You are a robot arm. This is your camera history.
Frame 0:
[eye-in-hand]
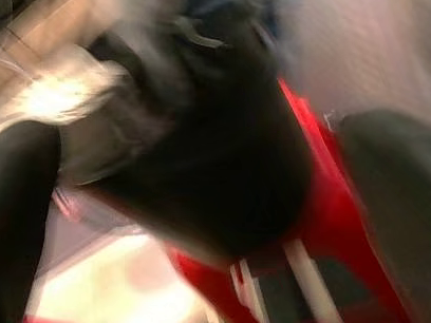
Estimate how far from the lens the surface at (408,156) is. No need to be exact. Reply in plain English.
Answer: Maybe 0.08 meters.
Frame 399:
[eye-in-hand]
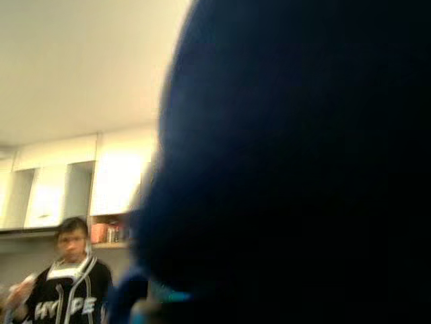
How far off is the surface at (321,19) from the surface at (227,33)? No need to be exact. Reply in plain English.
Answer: roughly 0.02 meters
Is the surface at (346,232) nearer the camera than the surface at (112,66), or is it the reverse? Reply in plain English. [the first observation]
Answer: It's the surface at (112,66).
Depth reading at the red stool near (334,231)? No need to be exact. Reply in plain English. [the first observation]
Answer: The depth is 0.54 meters.
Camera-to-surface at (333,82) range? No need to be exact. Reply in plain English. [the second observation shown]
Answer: 0.07 meters.
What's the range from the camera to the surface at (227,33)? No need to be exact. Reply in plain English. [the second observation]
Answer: Approximately 0.07 meters.
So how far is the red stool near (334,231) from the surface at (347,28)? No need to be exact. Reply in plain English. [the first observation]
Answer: Looks like 0.31 meters.
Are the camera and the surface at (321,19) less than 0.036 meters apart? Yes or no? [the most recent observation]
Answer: no
